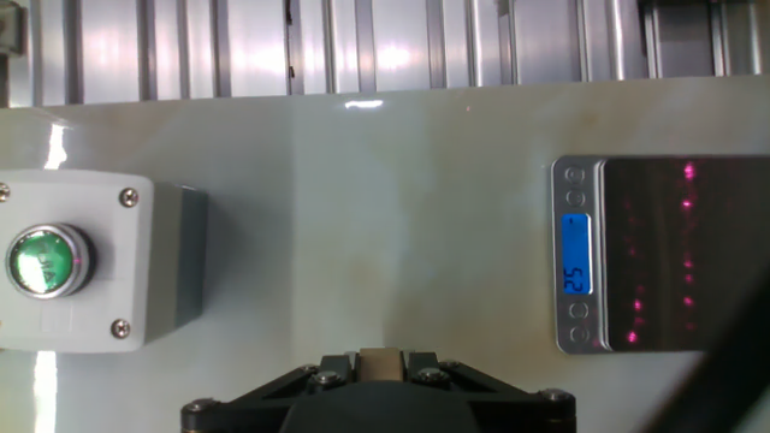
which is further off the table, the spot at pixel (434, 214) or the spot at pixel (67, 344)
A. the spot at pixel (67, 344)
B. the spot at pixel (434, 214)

A.

